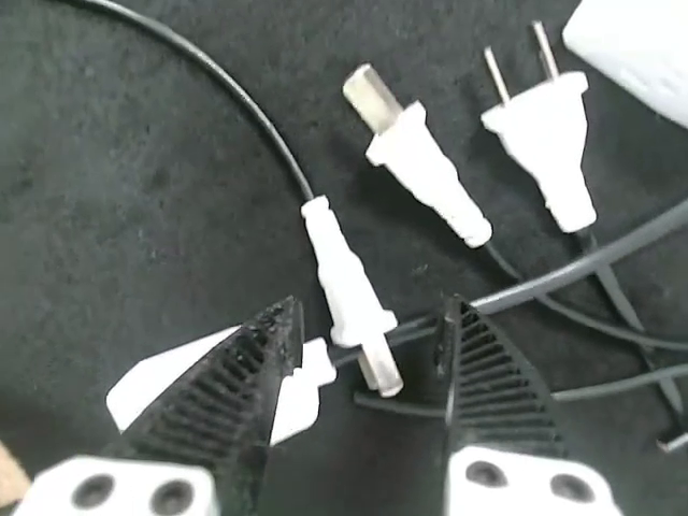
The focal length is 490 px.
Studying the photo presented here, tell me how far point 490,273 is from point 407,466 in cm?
6.4

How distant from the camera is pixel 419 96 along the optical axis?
0.429ft

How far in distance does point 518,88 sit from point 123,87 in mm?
105

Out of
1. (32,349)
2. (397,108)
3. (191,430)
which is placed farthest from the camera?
(32,349)

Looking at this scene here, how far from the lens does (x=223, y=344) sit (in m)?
0.110

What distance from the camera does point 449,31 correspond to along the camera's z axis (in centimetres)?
12.8

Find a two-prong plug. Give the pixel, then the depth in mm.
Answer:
(543, 124), 122 mm

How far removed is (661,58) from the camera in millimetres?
108

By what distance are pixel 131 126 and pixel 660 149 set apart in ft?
0.472

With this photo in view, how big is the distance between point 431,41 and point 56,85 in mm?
99

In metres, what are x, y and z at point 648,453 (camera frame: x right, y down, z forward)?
(0.097, 0.063, 0.152)

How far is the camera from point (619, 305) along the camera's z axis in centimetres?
14.1

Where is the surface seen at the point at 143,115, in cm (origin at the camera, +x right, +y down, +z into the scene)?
(-5.1, -3.6, 13.0)

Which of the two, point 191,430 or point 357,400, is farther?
point 357,400

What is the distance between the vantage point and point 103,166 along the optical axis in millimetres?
132

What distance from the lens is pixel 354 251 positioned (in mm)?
138

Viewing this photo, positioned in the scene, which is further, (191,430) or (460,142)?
(460,142)

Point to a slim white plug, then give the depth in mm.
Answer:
(341, 281), 124 mm

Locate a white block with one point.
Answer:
[161, 378]

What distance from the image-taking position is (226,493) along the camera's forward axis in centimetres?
7.9
